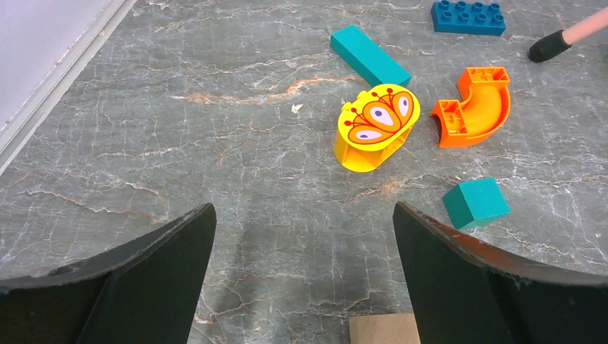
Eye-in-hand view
Prompt: Relative to the teal block seen at (474, 201), tell me if the small yellow block seen at (376, 120) is right or left in the image.
A. left B. right
Response: A

Prompt: Which is it in the photo: is the teal block seen at (474, 201) up or down from the small yellow block seen at (376, 120)?
A. down B. up
Response: A

Prompt: would the gripper's fingertips end up beyond the small yellow block seen at (376, 120) after going 200 millimeters forward?
A. No B. Yes
Response: B

